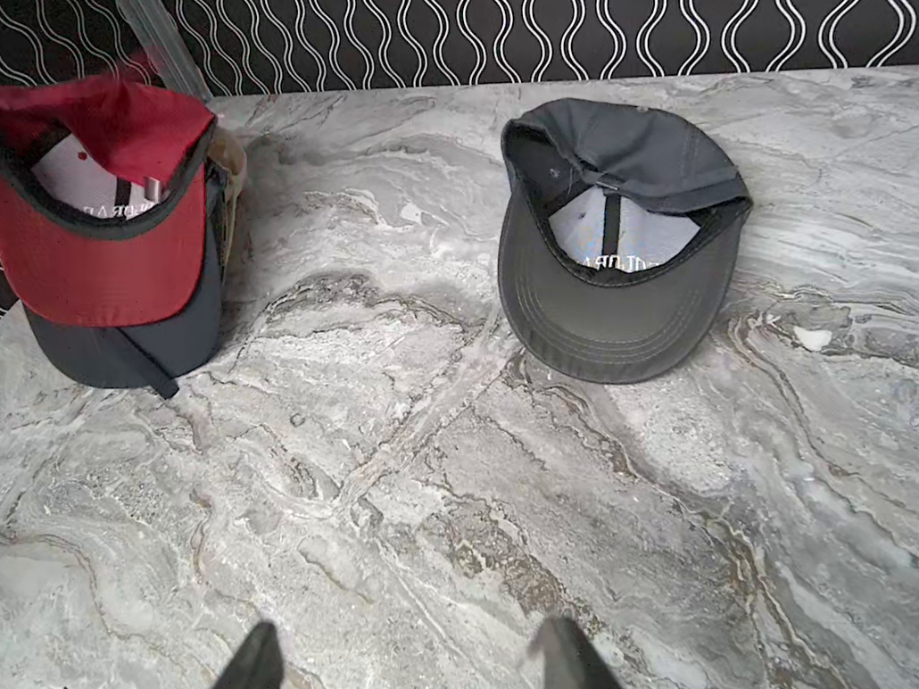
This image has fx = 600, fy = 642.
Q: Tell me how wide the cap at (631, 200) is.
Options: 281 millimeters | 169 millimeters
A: 169 millimeters
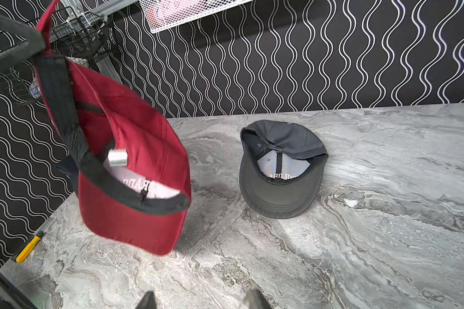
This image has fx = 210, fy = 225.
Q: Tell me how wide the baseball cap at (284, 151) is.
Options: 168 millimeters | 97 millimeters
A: 168 millimeters
